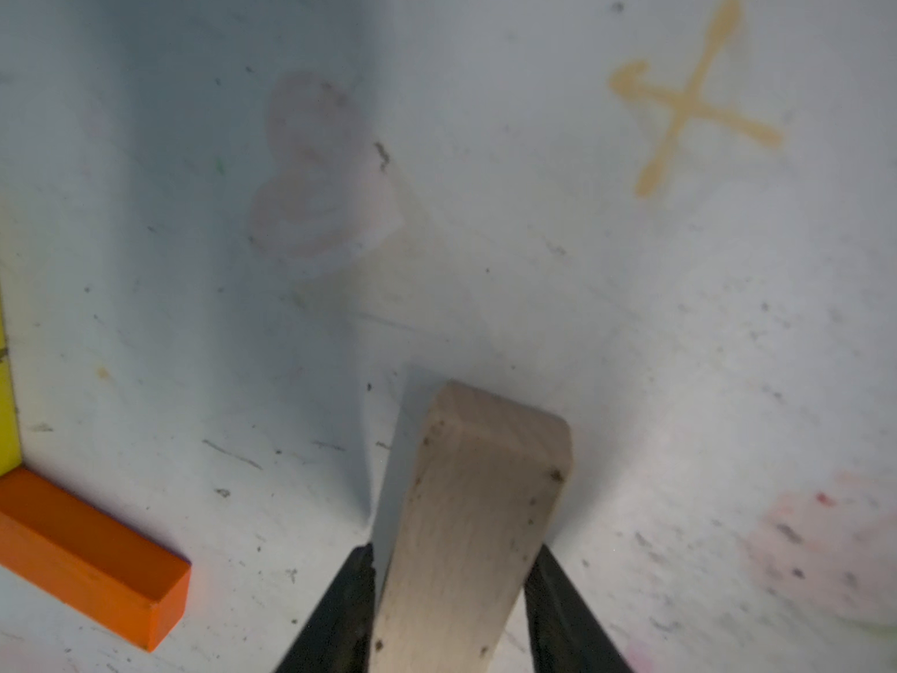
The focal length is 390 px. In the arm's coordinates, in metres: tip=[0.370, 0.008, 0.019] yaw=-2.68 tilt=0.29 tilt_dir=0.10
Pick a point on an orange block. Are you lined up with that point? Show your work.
Orange block: pixel (20, 520)
Going straight down, the gripper lands at: (442, 561)
Offset right in the image ≈ -0.131 m
Offset up in the image ≈ -0.011 m (as if seen from straight overhead; perspective puts the point's pixel above the landing spot)
Image right, in the arm's axes = (cos(yaw), sin(yaw)) = (cos(-2.68), sin(-2.68)) = (-0.895, -0.445)
Image up, in the arm's axes = (-sin(yaw), cos(yaw)) = (0.445, -0.895)
Move = offset right · image right + offset up · image up = -0.131 · (-0.895, -0.445) + (-0.011) · (0.445, -0.895) = (0.112, 0.068) m
Target = tip + move = (0.370, 0.008) + (0.112, 0.068) = (0.482, 0.076) m
Length of the move = √(0.112² + 0.068²) = 0.131 m
Lined up (within 0.02 m)? 0.131 ≥ 0.02, so no
